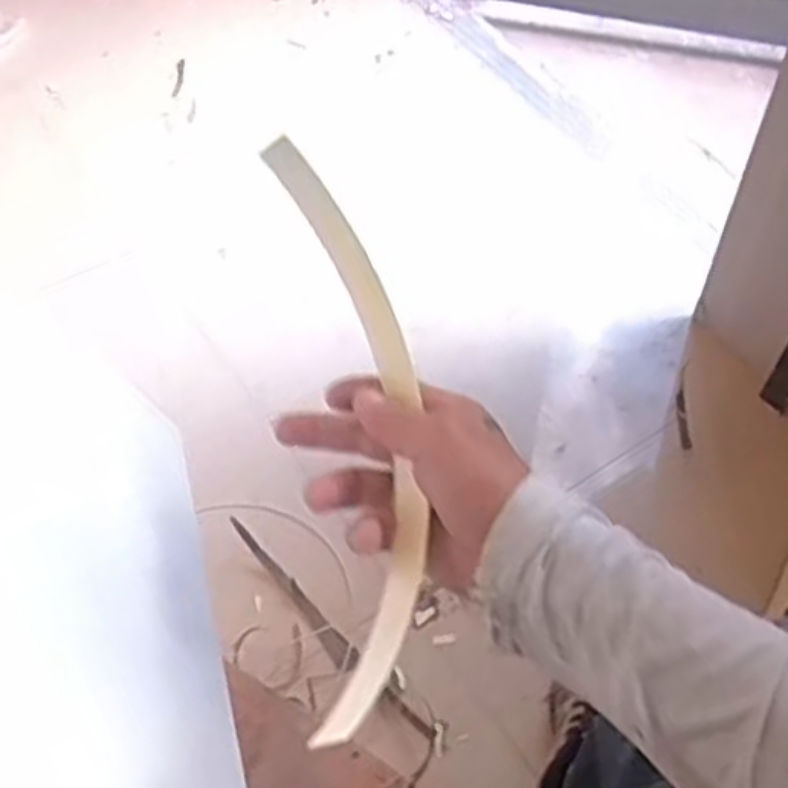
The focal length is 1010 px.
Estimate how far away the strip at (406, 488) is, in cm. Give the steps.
Edge pixels: (283, 133), (333, 747)
Physical span ≈ 28.8 cm
Span in the image = sqrt((333 - 283)^2 + (747 - 133)^2) = 616 px
Depth = focal length * physical span / span in the image = 1010 * 28.8 / 616 = 47.2 cm
